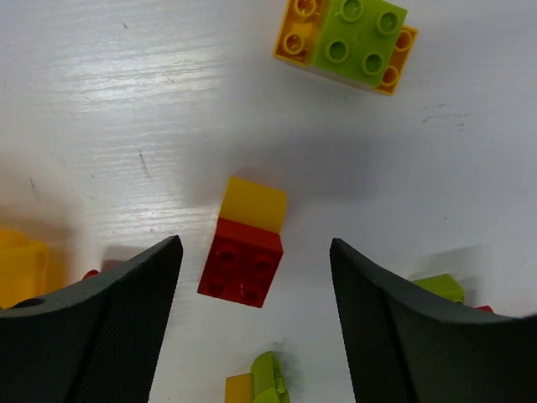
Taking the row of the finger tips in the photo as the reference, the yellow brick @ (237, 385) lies below it.
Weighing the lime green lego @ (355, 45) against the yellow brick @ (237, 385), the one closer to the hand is the lime green lego.
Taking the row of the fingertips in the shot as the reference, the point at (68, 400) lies below it.
